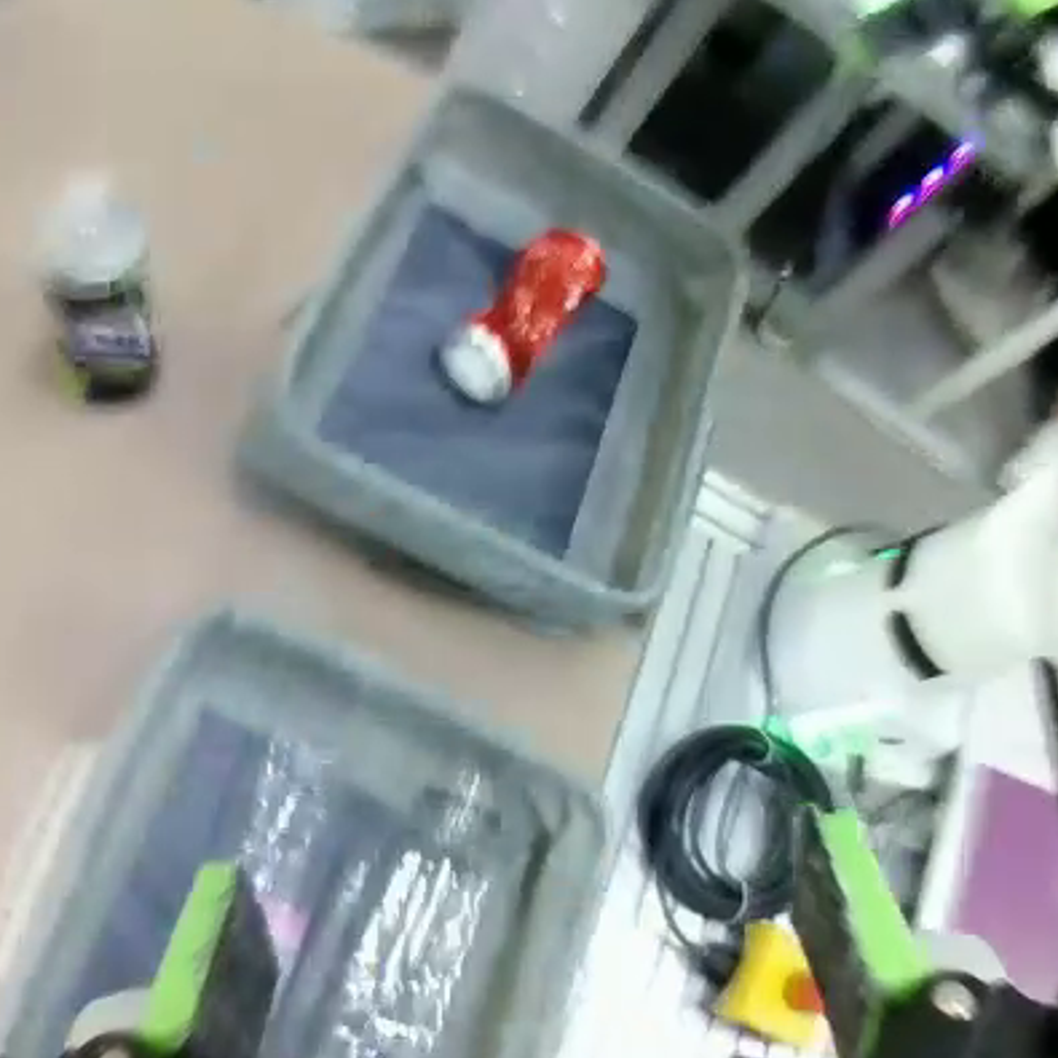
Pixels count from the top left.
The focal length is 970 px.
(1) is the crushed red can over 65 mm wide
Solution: No.
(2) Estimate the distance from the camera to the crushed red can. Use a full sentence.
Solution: The camera sees the crushed red can at a depth of 529 mm.
